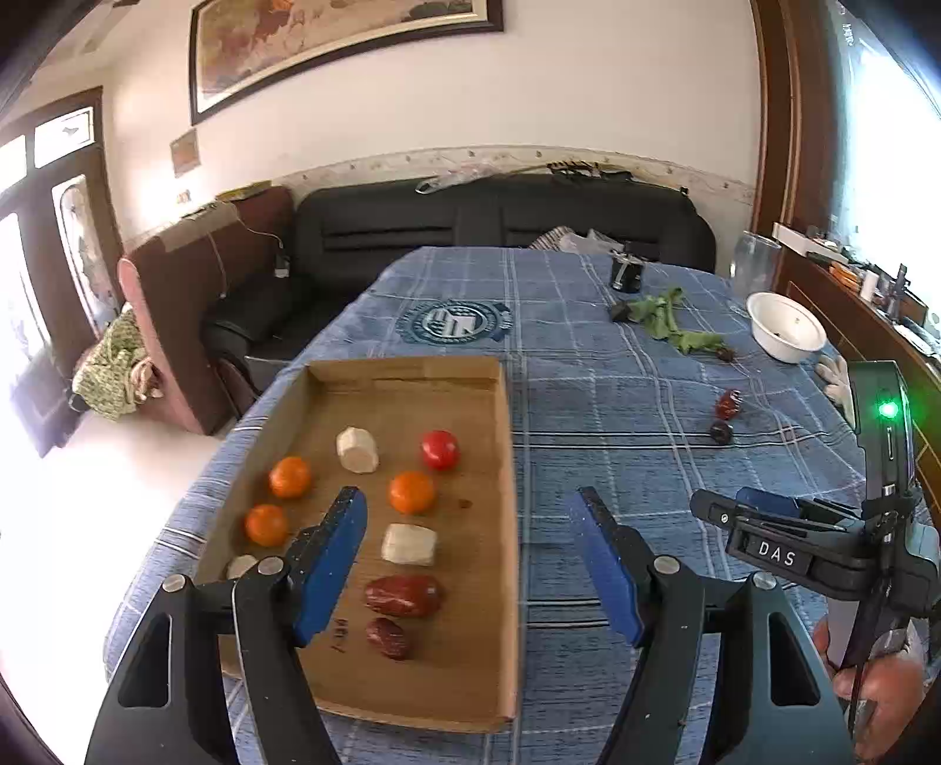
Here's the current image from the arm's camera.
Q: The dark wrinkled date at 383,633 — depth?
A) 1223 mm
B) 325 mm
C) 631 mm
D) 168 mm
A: D) 168 mm
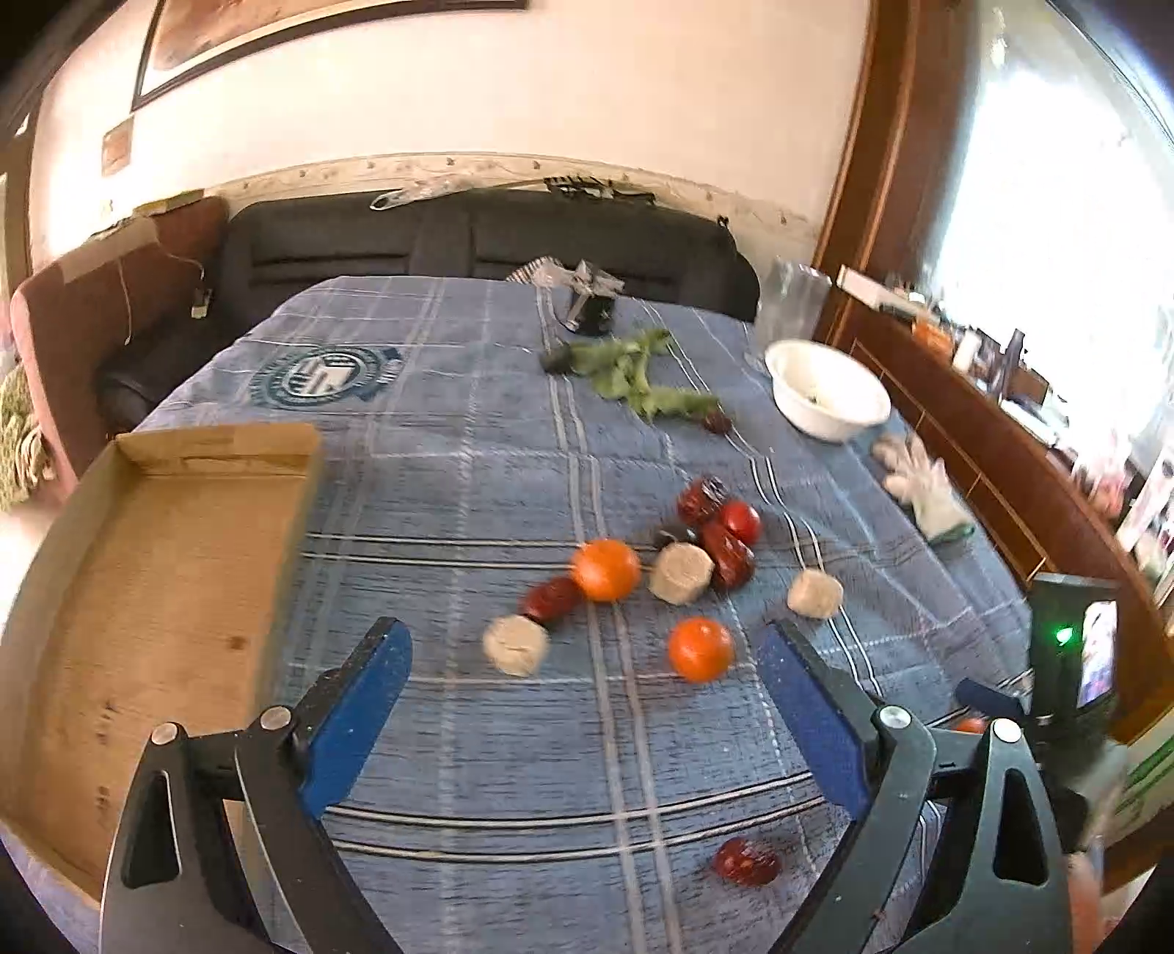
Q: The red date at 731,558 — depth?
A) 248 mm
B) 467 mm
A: A) 248 mm
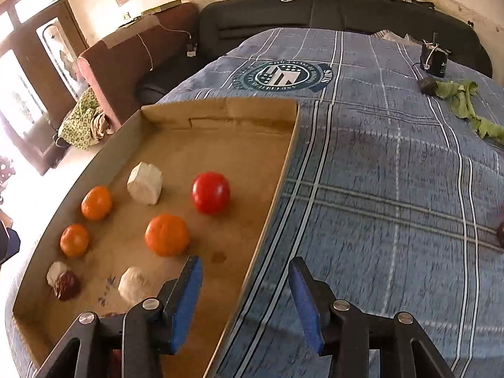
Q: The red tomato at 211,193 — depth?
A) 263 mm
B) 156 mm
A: B) 156 mm
